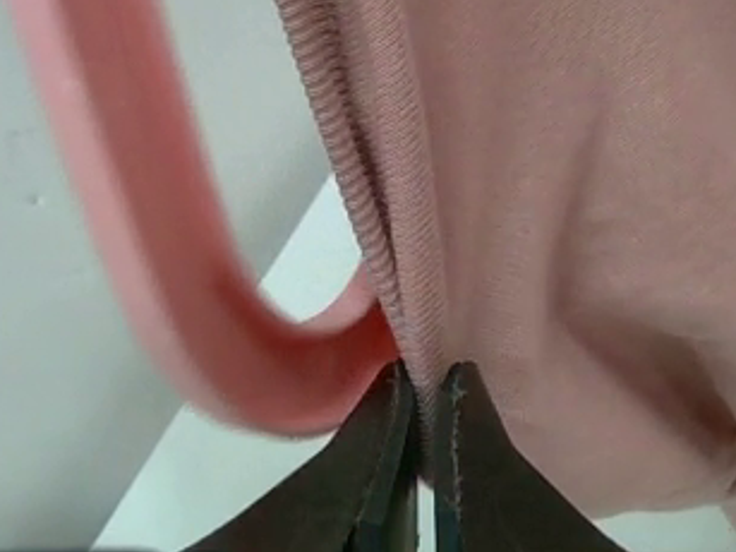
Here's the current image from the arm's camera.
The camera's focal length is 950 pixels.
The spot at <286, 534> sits 0.087m from the camera.
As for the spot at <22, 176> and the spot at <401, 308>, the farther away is the spot at <22, 176>.
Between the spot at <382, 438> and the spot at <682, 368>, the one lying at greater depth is the spot at <682, 368>.
